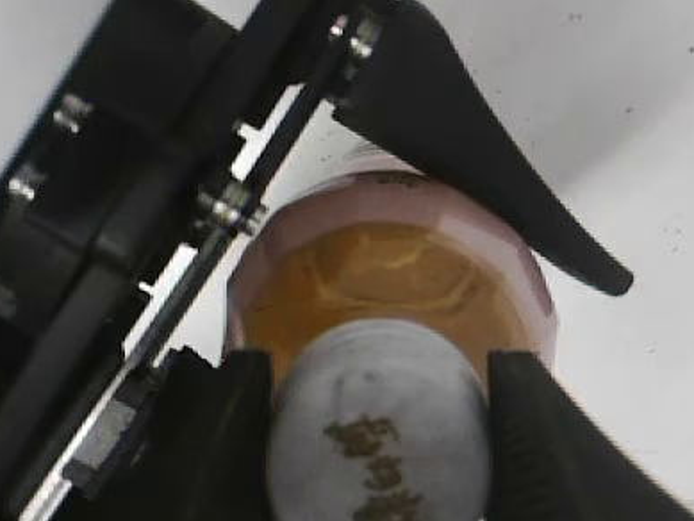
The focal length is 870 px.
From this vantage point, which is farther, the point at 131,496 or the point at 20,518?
the point at 20,518

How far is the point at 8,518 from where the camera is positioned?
167mm

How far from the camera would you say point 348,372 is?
103 mm

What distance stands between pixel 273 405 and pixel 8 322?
62mm

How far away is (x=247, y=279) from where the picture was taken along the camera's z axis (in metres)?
0.153

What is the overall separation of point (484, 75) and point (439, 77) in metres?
0.163

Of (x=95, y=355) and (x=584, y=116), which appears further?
(x=584, y=116)

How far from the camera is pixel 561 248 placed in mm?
164

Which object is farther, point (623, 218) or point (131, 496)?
point (623, 218)

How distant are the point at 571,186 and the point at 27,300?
0.216 m

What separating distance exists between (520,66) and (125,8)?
0.637ft

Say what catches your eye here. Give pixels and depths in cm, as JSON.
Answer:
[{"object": "white cap", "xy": [382, 466], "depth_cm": 10.3}]

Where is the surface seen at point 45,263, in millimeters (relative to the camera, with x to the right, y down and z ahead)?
(-46, 0, 136)

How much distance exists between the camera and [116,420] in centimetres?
16.5

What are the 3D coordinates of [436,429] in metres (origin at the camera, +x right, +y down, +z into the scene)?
(0.011, 0.020, 0.103)

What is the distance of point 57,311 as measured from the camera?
0.469 ft

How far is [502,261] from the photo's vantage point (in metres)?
0.148

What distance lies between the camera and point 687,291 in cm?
31.3
